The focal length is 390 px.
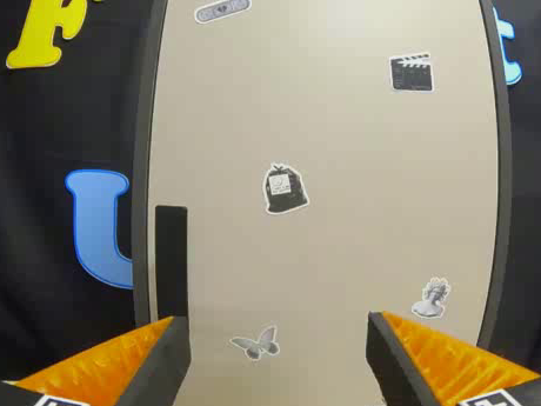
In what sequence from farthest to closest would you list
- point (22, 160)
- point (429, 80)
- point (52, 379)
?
point (22, 160)
point (429, 80)
point (52, 379)

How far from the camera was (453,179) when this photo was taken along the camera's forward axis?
1.128 ft

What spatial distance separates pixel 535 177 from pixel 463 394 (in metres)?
0.995

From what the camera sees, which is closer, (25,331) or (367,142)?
(367,142)

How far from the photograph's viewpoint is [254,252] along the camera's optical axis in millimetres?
356

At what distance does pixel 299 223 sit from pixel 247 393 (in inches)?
8.76

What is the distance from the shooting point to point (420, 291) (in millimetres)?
352

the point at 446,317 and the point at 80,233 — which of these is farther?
the point at 80,233

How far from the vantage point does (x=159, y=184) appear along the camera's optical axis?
1.171ft

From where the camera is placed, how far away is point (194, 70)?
352mm

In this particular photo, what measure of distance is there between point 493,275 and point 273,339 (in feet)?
0.771

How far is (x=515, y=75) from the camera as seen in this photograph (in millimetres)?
834

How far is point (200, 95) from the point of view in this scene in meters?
0.352

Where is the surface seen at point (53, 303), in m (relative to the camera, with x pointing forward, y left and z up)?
(0.808, 0.524, -0.296)

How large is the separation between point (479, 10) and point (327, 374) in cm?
48.1

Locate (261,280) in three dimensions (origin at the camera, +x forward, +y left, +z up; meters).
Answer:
(0.358, 0.008, -0.085)

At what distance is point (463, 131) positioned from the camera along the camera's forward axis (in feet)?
1.117
